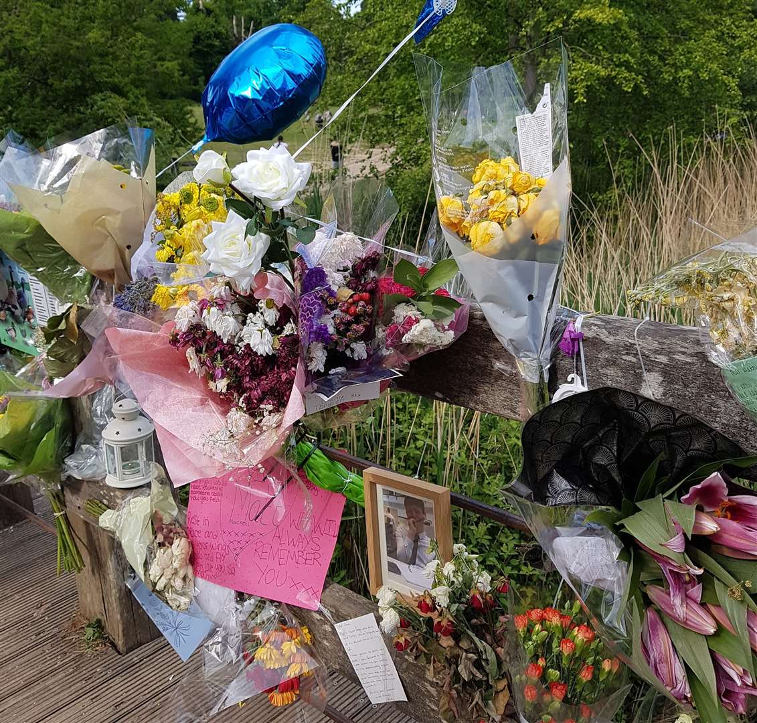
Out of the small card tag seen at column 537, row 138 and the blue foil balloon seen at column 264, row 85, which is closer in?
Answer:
the small card tag
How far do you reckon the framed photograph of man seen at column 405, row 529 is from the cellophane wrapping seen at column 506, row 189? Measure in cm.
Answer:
around 80.0 cm
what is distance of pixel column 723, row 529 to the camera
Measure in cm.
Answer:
around 150.6 cm
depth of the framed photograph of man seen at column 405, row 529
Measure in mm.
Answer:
around 2120 mm
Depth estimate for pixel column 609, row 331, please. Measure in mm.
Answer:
around 1702 mm
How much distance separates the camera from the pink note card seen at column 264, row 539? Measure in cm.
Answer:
around 230.9 cm
